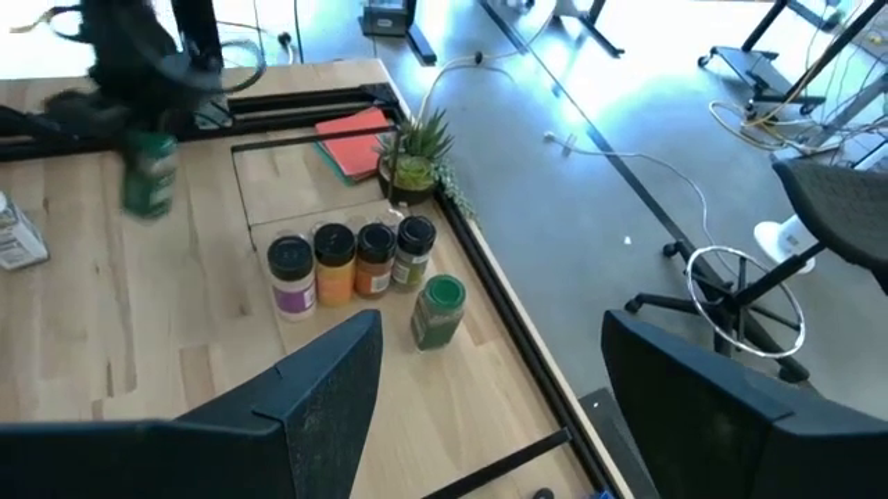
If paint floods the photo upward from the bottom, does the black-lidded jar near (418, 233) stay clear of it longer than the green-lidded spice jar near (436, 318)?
yes
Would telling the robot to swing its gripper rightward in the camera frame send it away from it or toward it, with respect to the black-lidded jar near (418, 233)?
away from it
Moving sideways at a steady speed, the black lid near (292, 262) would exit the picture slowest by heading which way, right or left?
right
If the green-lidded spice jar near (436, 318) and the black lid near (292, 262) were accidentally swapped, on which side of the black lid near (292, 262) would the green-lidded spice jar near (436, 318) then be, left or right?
left
